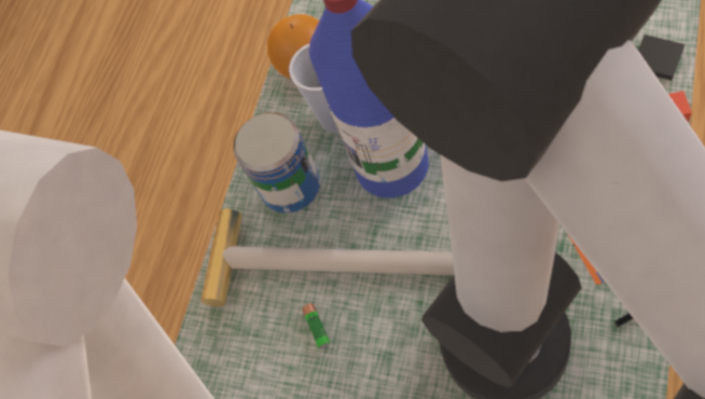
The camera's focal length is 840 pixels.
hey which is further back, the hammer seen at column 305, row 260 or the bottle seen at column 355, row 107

hammer

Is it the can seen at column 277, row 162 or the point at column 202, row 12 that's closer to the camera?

can seen at column 277, row 162

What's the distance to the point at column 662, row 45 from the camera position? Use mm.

980

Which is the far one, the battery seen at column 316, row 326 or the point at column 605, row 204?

battery seen at column 316, row 326

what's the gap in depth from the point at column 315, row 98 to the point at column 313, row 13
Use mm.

173

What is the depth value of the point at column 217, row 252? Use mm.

950

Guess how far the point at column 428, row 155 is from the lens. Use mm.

985

